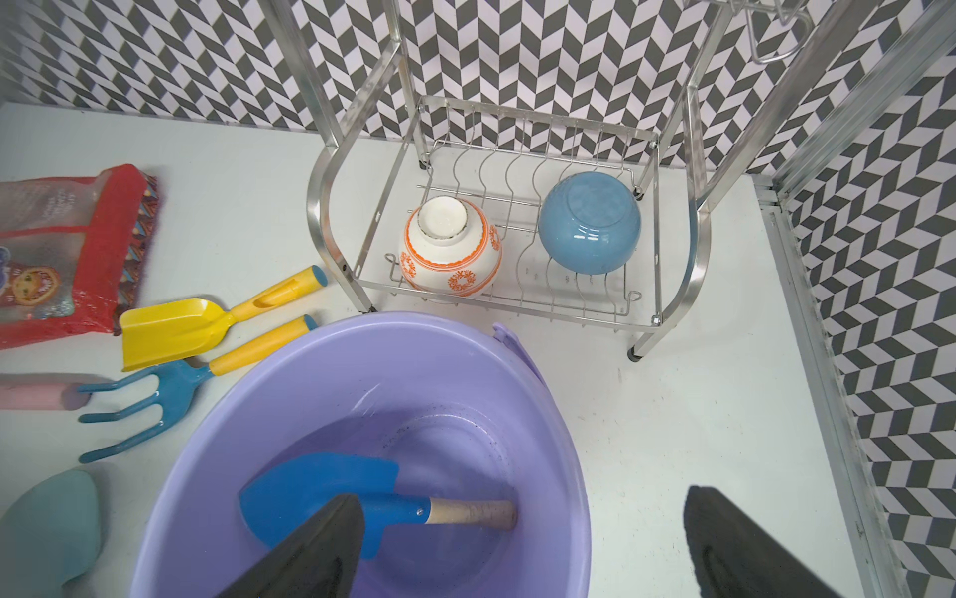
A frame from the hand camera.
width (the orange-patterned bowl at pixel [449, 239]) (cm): 9.9
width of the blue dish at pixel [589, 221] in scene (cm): 10.3
